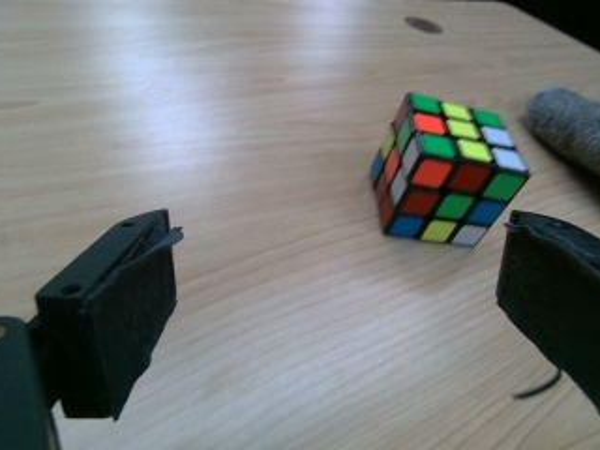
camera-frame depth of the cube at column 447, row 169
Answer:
Looks like 19.1cm.
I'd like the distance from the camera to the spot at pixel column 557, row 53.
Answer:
I'd estimate 51.8cm.
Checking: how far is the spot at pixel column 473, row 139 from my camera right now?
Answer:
Looks like 20.1cm.
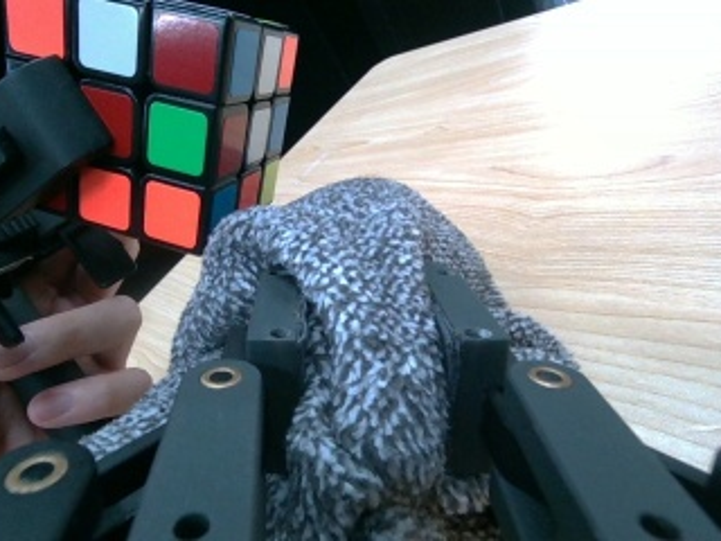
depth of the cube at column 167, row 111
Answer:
Looks like 10.3cm.
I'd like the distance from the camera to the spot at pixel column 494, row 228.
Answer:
I'd estimate 28.4cm.
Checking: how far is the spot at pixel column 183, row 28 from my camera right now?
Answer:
Looks like 9.6cm.
